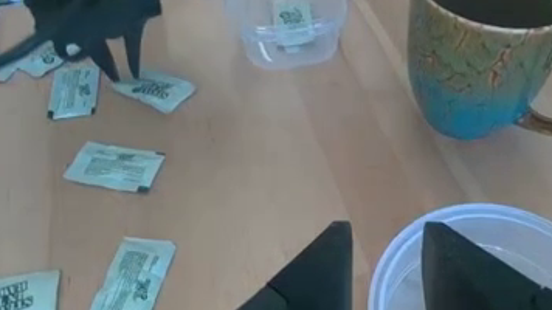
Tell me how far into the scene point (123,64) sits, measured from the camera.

about 17.3 in

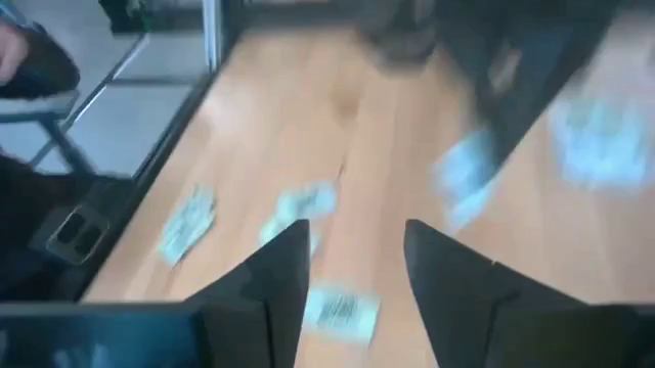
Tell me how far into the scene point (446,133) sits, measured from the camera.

about 14.7 in

